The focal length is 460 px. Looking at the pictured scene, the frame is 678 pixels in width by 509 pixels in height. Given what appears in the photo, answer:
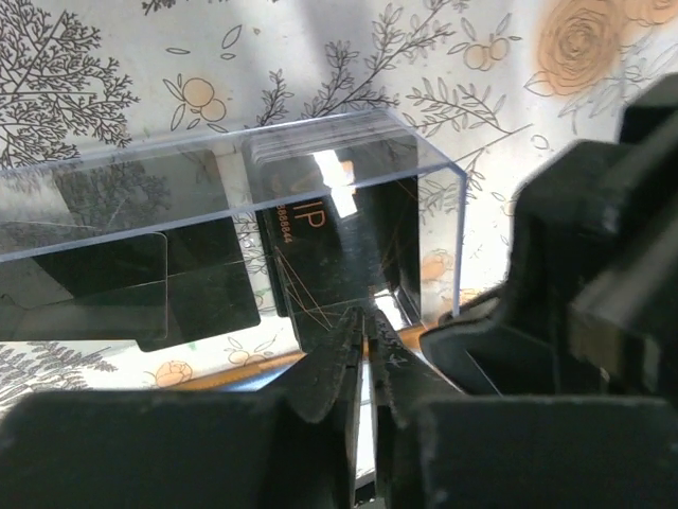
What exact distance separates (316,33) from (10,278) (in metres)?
0.147

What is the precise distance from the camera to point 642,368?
0.051 metres

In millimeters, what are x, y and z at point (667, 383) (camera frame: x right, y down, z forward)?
(40, 16, 52)

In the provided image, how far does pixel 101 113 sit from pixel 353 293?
10.9cm

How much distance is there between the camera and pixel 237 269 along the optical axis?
0.202m

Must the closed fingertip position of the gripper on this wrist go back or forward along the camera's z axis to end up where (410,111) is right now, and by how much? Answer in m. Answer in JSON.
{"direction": "forward", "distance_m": 0.033}

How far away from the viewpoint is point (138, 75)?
0.154 meters

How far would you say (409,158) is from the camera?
5.33 inches

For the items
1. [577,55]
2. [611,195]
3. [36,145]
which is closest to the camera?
[611,195]

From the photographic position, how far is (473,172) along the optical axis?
20.3cm

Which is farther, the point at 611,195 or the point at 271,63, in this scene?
the point at 271,63

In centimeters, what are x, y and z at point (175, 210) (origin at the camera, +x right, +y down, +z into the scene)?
(-4.5, -1.2, 12.9)

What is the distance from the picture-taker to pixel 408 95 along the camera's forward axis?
17.8cm

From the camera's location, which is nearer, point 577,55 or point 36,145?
point 36,145

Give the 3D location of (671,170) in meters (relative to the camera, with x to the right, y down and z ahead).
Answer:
(0.051, -0.013, 0.066)

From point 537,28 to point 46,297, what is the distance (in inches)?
8.74

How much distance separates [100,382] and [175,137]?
0.125 meters

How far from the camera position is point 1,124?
153mm

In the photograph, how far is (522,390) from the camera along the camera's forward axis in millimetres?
125

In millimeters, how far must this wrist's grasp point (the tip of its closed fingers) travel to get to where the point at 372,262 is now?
33

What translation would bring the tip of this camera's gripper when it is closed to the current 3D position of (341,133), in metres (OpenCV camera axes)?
(-0.007, -0.063, 0.012)

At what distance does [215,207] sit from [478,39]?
0.120 meters

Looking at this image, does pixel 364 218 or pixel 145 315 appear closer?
pixel 364 218

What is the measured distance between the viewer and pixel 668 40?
0.190m

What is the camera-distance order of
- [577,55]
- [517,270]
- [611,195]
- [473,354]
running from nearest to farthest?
[611,195] → [517,270] → [473,354] → [577,55]

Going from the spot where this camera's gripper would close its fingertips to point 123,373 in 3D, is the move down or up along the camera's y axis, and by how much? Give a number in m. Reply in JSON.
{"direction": "down", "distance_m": 0.035}
